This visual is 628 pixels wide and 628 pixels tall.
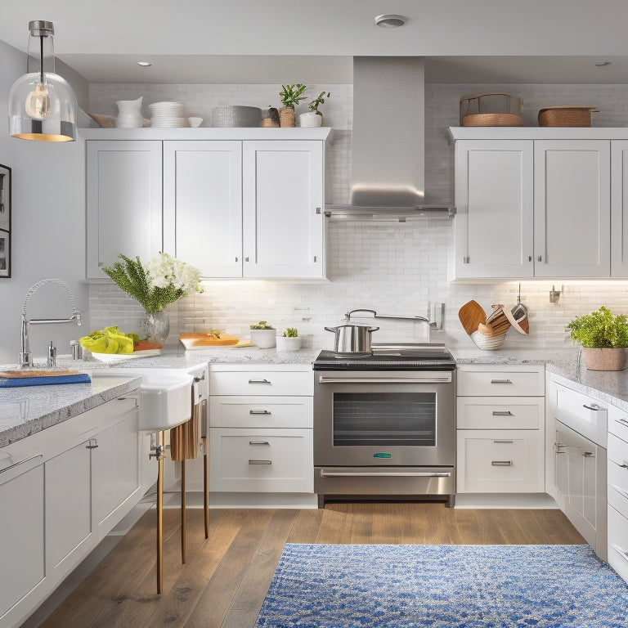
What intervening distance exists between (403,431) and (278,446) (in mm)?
735

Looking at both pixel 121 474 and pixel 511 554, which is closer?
pixel 121 474

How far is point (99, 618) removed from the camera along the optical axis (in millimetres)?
2484

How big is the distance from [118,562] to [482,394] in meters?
2.16

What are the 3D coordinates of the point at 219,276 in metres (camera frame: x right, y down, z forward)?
(-0.60, -0.24, 4.23)

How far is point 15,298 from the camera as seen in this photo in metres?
3.55

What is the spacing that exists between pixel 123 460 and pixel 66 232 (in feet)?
6.47

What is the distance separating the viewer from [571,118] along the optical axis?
4219 mm

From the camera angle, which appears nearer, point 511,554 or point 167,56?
point 511,554

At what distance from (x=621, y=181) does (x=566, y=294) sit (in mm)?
808

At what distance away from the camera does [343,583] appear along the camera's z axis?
2.81 metres

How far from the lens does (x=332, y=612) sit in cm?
254

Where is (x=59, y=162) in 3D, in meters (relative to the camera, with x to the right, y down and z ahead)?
(-1.51, -0.90, 3.94)

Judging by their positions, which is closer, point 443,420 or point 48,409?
point 48,409

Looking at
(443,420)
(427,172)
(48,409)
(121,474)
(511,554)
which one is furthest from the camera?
(427,172)

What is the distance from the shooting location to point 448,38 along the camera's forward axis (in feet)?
11.9

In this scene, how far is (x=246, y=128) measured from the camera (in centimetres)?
421

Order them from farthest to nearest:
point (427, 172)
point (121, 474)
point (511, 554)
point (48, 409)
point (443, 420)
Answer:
1. point (427, 172)
2. point (443, 420)
3. point (511, 554)
4. point (121, 474)
5. point (48, 409)

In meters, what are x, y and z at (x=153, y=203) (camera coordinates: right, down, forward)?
(-1.03, -0.71, 4.25)

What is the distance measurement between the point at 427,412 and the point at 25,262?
2.41m

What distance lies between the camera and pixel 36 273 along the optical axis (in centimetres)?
376

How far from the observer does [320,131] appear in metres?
4.20

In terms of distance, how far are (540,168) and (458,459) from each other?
1.88 metres
